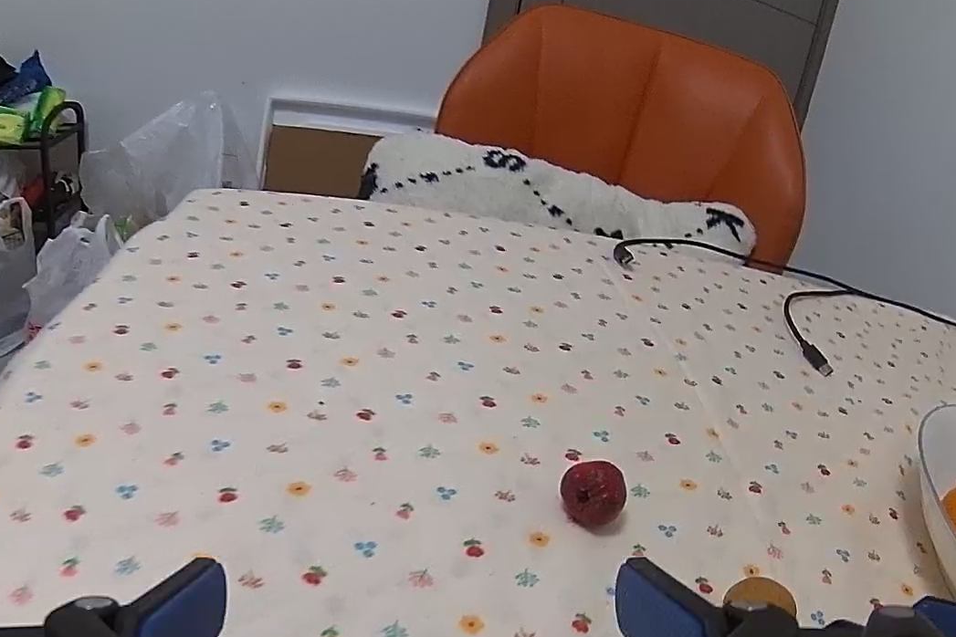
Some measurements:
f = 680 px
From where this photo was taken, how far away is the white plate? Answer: Approx. 279 millimetres
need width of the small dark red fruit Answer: Approx. 25 millimetres
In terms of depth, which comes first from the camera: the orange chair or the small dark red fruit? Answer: The small dark red fruit
